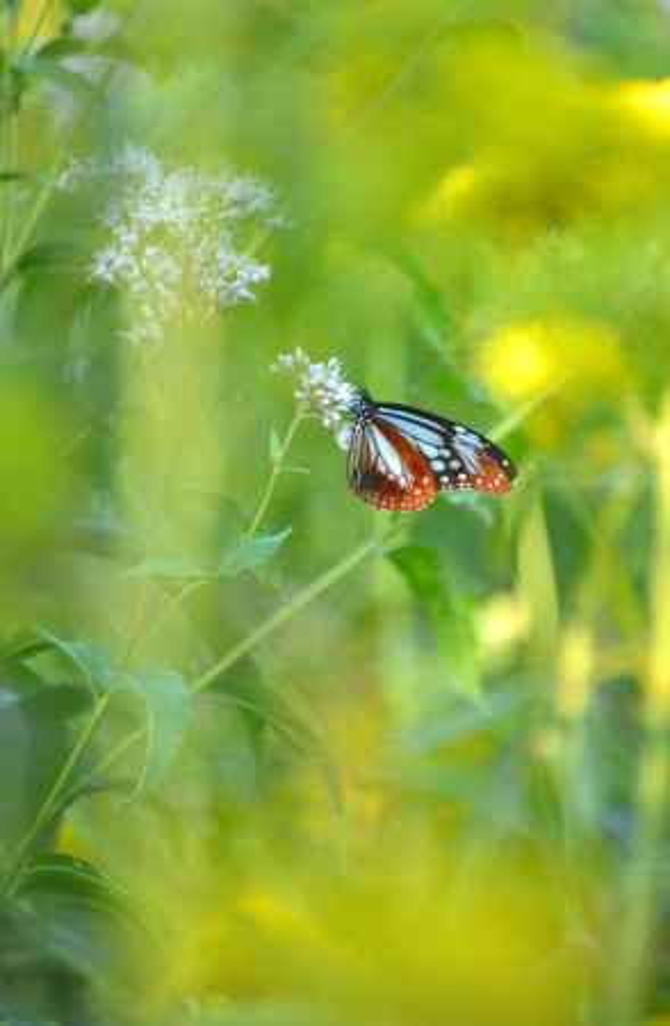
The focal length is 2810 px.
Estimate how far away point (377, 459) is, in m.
0.940
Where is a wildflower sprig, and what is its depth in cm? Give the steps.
Location: (176, 238)
Opposite edges: (64, 172), (260, 283)
Size in the image = √((260 - 64)² + (283 - 172)²) = 225 px
Actual size ≈ 7.1 cm
Depth = focal length × actual size / size in the image = 2810 × 7.1 / 225 = 88.7 cm
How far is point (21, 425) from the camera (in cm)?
67.3
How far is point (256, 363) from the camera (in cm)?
94.6
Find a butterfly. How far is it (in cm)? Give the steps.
Location: (418, 457)
Opposite edges: (349, 445), (516, 473)
Size in the image = √((516 - 349)² + (473 - 445)²) = 169 px
Actual size ≈ 5.8 cm
Depth = focal length × actual size / size in the image = 2810 × 5.8 / 169 = 96.4 cm
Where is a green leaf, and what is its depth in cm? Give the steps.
Location: (443, 614)
Opposite edges: (411, 546), (477, 694)
Size in the image = √((477 - 411)² + (694 - 546)²) = 162 px
Actual size ≈ 6.5 cm
Depth = focal length × actual size / size in the image = 2810 × 6.5 / 162 = 112.7 cm
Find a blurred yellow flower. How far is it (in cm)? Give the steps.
Location: (552, 359)
Opposite edges: (479, 363), (621, 354)
Size in the image = √((621 - 479)² + (363 - 354)²) = 142 px
Actual size ≈ 6.3 cm
Depth = focal length × actual size / size in the image = 2810 × 6.3 / 142 = 124.7 cm
